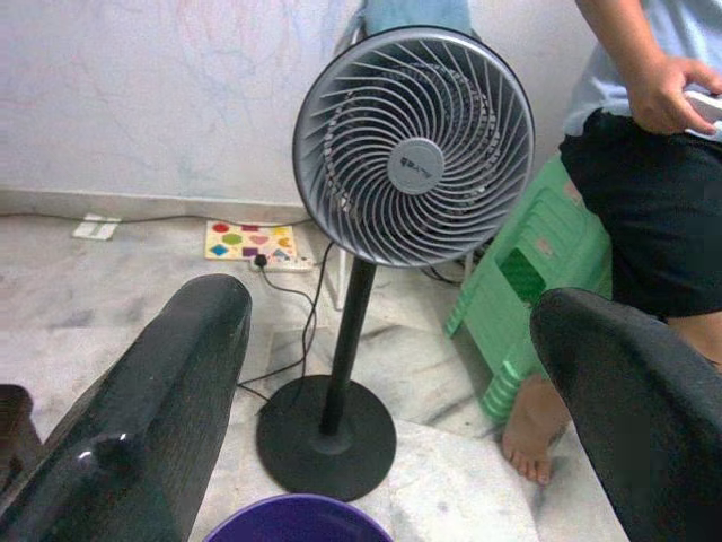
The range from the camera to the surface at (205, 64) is 47.8 in.
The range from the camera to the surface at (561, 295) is 3.8 in.
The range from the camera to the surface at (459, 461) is 39.2 in.
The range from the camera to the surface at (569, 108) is 35.1 in.
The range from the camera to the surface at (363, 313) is 30.4 in.
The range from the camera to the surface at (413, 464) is 38.0 in.
